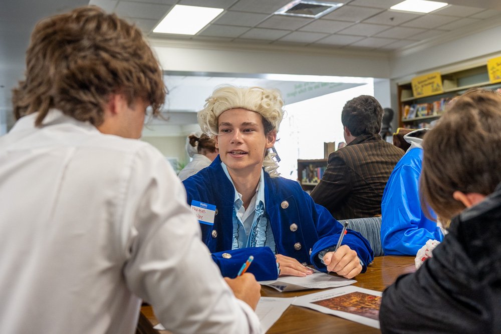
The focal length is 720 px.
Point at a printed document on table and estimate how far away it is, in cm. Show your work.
Pixel: (307, 282)
Endpoints: (260, 283), (355, 280)
Size in the image = √((355 − 260)² + (283 − 280)²) = 95 px
Actual size ≈ 25.2 cm
Distance from the camera = focal length × actual size / size in the image = 720 × 25.2 / 95 = 191.0 cm
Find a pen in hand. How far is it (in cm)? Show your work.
Pixel: (341, 235)
Endpoints: (334, 251), (346, 221)
Size in the image = √((346 − 334)² + (251 − 221)²) = 32 px
Actual size ≈ 9.1 cm
Distance from the camera = focal length × actual size / size in the image = 720 × 9.1 / 32 = 204.8 cm
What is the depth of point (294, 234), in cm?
224.6
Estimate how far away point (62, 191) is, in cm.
124.1
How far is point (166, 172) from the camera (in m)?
1.273
